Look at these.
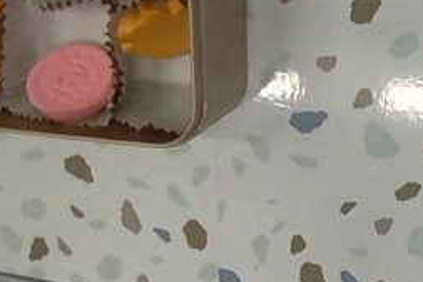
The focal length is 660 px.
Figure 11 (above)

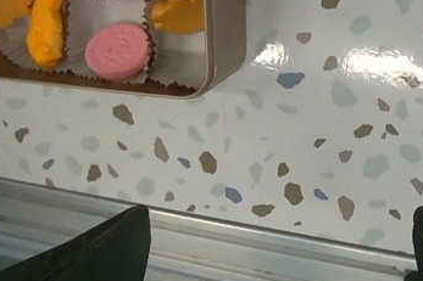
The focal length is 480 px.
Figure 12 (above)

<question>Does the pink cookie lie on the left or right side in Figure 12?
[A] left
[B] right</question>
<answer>A</answer>
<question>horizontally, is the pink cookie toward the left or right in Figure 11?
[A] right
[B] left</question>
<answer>B</answer>
